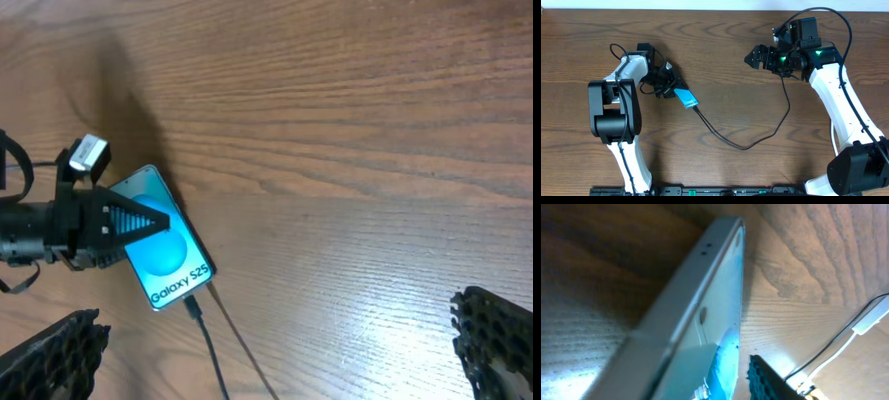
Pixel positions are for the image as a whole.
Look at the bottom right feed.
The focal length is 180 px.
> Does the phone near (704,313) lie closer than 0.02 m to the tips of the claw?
No.
